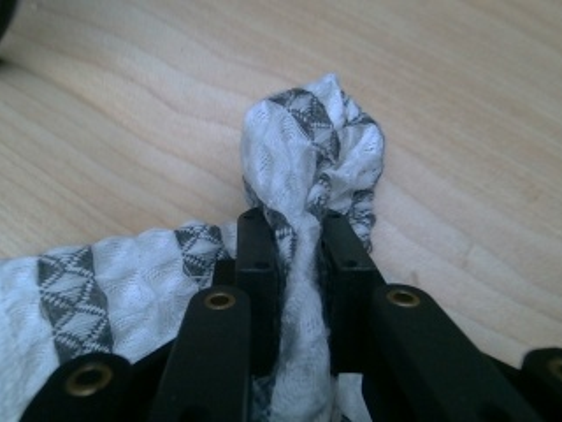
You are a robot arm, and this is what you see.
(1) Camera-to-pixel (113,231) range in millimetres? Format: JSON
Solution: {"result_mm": 113}
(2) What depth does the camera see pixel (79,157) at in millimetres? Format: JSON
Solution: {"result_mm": 120}
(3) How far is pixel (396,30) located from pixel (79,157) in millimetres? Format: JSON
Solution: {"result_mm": 124}
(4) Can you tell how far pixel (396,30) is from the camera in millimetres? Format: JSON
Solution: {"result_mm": 149}
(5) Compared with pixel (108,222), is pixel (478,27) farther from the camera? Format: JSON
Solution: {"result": true}
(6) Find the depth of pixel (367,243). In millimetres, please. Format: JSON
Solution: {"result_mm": 112}
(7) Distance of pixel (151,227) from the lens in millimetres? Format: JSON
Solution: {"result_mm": 114}
